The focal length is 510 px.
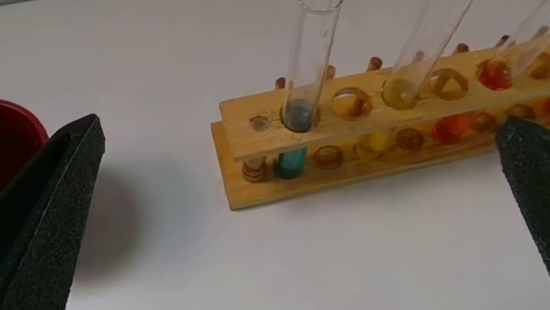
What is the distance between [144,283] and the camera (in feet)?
1.063

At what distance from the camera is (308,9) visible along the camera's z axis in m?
0.196

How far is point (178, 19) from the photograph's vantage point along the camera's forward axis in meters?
0.420

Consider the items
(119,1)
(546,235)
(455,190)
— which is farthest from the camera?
(119,1)

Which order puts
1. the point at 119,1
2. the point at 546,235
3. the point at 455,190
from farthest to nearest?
the point at 119,1, the point at 455,190, the point at 546,235

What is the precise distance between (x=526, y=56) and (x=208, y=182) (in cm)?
21.4

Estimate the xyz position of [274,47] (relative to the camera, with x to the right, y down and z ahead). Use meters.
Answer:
(-0.001, -0.088, 0.413)

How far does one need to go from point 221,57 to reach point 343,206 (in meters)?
0.153

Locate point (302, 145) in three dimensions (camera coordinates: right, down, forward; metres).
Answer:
(0.015, -0.005, 0.279)

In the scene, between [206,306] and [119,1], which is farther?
[119,1]

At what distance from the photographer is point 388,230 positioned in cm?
35.0

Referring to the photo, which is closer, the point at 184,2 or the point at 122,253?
the point at 122,253

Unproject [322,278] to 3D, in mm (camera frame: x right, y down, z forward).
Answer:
(31, 80, 332)

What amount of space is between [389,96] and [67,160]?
216 millimetres

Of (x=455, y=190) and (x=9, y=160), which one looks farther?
(x=455, y=190)

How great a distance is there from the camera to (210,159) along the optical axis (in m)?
0.366

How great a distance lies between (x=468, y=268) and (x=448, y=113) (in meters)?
0.114

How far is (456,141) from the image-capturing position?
0.363m

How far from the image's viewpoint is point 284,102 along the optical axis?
26.9 centimetres

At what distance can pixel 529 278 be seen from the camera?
1.118 feet

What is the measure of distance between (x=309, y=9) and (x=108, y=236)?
0.715ft

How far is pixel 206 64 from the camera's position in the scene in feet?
1.316

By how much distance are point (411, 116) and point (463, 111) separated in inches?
1.34
